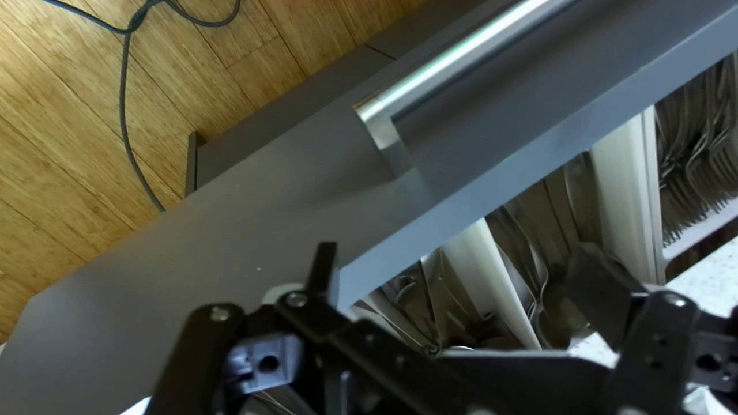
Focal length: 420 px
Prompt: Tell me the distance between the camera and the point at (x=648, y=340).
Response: The z-distance from the camera to the point at (x=648, y=340) is 9 centimeters.

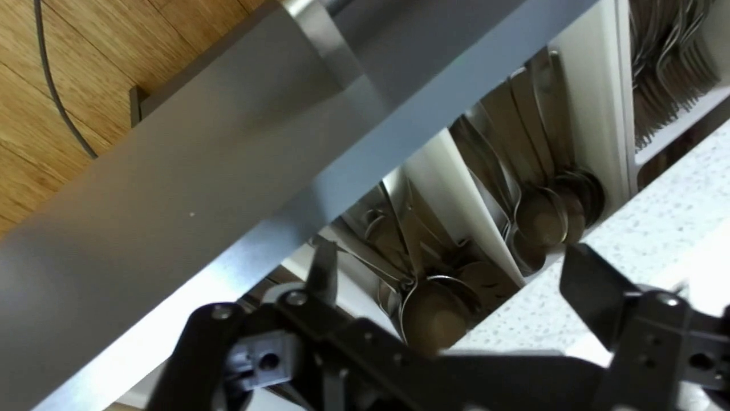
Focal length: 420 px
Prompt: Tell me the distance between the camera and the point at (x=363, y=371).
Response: The z-distance from the camera to the point at (x=363, y=371) is 8 centimeters.

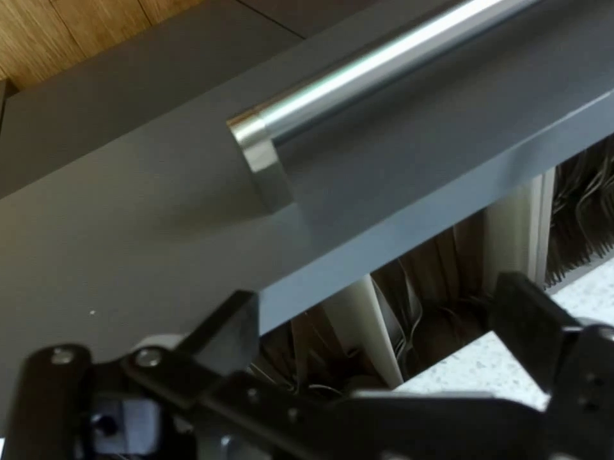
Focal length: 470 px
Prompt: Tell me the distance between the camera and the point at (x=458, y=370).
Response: The z-distance from the camera to the point at (x=458, y=370) is 21 centimeters.

